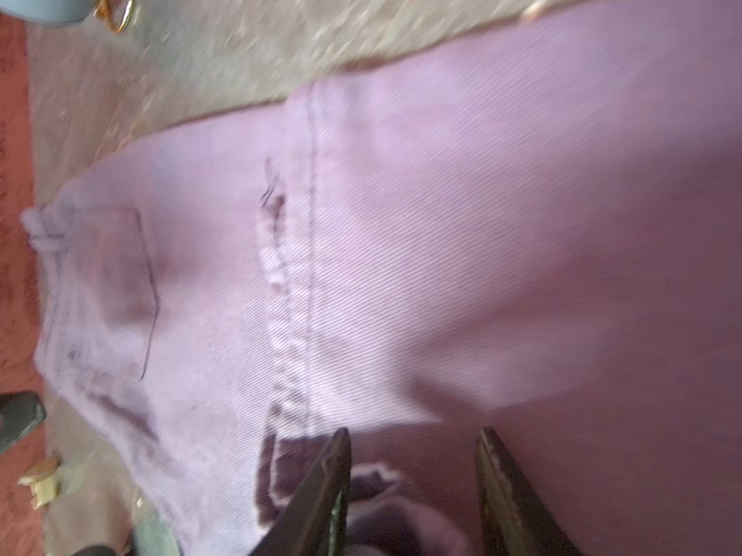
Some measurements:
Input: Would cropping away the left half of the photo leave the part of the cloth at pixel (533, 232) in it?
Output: Yes
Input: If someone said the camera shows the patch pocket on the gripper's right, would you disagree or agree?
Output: Disagree
